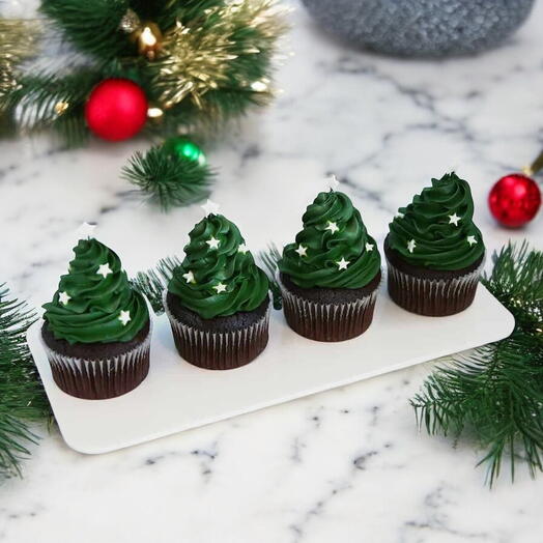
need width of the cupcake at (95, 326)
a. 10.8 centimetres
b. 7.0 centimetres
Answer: b
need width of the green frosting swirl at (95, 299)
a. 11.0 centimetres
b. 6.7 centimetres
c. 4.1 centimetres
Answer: b
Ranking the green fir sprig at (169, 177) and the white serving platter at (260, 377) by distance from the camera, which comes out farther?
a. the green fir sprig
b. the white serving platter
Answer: a
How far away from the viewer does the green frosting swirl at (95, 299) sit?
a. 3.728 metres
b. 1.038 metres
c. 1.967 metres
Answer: b
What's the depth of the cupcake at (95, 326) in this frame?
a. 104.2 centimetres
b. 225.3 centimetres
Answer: a
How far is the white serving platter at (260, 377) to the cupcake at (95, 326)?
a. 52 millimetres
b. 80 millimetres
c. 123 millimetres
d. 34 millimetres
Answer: c
